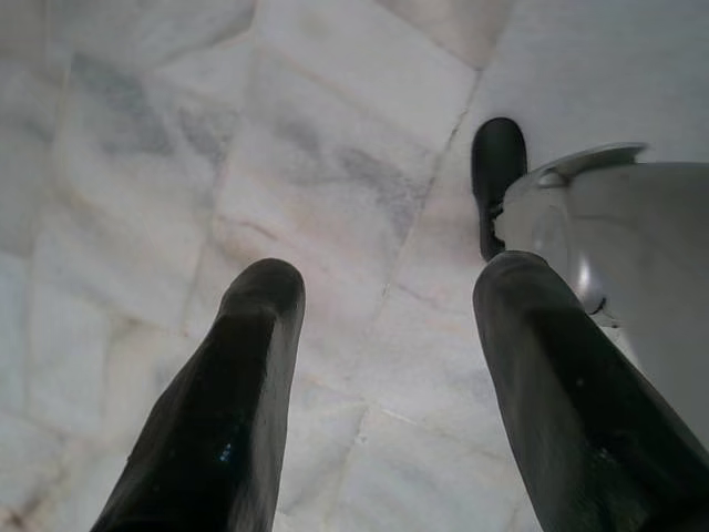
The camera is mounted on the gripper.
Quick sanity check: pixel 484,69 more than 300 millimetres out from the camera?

yes

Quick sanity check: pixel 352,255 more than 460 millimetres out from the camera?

yes

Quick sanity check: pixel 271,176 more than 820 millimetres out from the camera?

no

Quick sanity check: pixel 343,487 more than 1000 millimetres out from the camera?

no

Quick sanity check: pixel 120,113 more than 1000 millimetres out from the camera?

no

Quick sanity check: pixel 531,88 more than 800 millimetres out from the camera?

no

